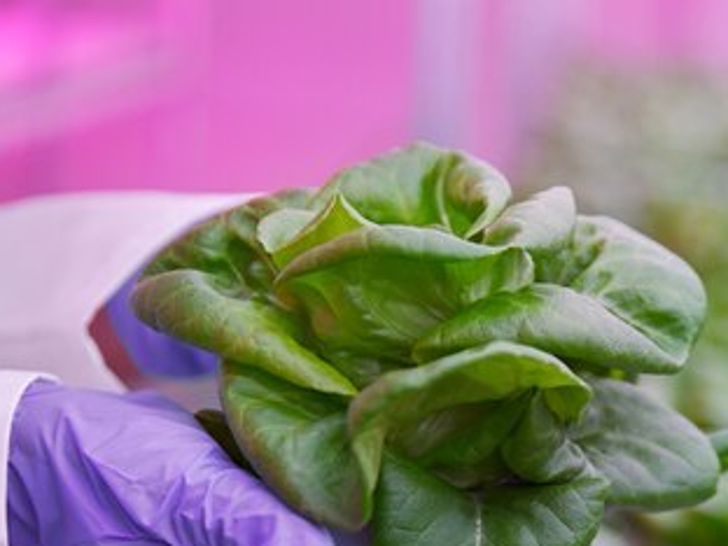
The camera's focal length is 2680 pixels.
[request] What's the length of the vector from the purple latex glove at x=169, y=509 to the crinkled leaf at x=549, y=330? Report lengths in centimetres. A rough figure will do. Just the number.
[reply] 15
[request] Where along the depth axis is the purple latex glove at x=169, y=509, counting from the camera? Report lengths in centimetres. A rough figure will do. Just the number.
[reply] 98
